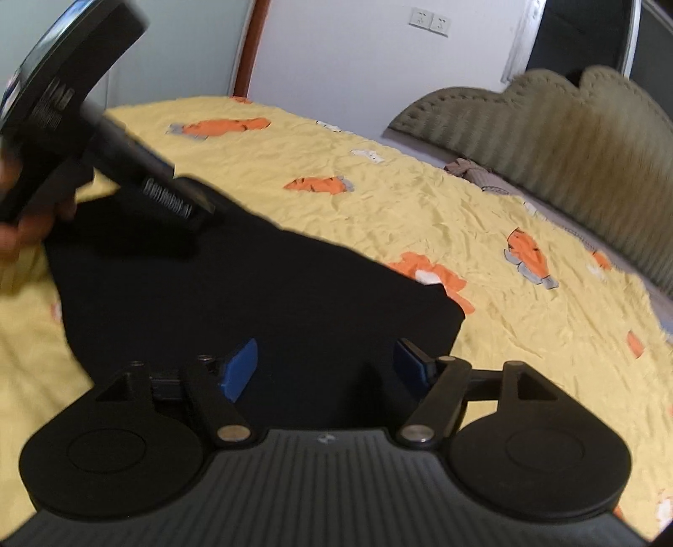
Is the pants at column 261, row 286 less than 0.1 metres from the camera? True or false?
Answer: False.
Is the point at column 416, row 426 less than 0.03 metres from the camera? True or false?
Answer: False.
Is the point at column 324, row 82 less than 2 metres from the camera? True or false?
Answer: True.
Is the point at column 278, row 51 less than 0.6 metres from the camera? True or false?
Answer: False.
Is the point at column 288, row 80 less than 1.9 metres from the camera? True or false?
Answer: True.
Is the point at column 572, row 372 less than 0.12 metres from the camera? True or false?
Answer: False.
